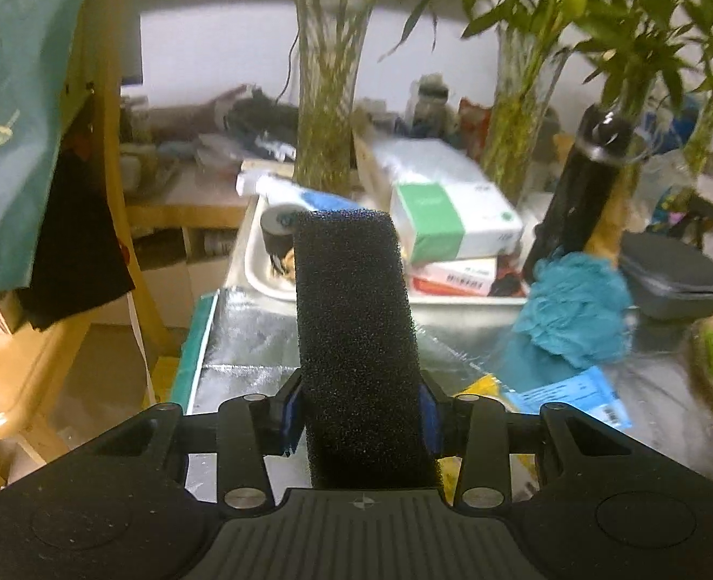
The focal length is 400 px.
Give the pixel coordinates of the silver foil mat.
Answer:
(259, 353)

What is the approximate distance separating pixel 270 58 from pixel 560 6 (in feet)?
2.534

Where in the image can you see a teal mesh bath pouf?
(574,307)

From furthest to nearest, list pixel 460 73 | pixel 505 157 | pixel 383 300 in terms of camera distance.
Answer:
pixel 460 73, pixel 505 157, pixel 383 300

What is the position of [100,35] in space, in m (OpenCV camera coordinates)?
(-0.352, -0.346, 0.380)

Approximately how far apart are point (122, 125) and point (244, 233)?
0.584 metres

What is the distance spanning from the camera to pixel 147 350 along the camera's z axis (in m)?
0.696

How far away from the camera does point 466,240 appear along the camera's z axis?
407mm

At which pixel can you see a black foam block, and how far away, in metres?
(352,326), 0.129 metres

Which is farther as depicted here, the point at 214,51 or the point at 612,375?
the point at 214,51

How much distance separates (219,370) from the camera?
0.335 meters

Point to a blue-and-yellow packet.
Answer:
(565, 397)

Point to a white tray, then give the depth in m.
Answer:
(259, 272), 0.416 m

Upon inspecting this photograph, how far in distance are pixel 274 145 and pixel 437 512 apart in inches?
27.81

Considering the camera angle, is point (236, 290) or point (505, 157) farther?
point (505, 157)

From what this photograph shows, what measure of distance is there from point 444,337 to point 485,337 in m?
0.047

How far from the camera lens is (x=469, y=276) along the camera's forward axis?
426 millimetres

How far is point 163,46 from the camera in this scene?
0.792m

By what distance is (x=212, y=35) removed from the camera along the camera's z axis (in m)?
0.796

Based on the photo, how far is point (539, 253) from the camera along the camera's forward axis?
1.448 ft

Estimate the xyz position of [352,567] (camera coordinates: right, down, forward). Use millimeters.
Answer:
(-1, 38, 46)

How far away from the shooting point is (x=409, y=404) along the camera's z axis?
0.390ft
